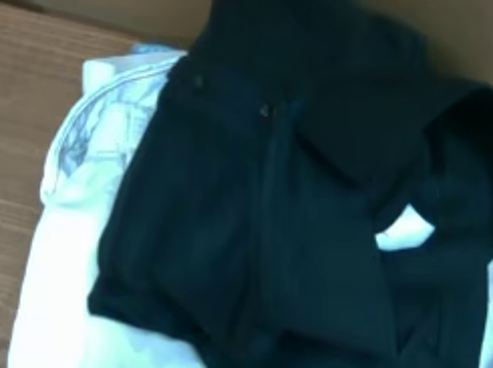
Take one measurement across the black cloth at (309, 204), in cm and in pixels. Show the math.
Real size: about 21.3 cm
Edge pixels: (159, 104), (484, 321)
Size in pixels = sqrt((484 - 159)^2 + (321 - 104)^2) = 391 px
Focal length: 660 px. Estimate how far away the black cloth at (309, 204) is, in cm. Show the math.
Distance = focal length * real size / size in pixels = 660 * 21.3 / 391 = 36.0 cm
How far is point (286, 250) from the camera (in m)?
0.319
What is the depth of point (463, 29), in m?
0.400
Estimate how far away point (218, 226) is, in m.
0.319
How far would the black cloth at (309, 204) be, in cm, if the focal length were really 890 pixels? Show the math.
Distance = focal length * real size / size in pixels = 890 * 21.3 / 391 = 48.5 cm
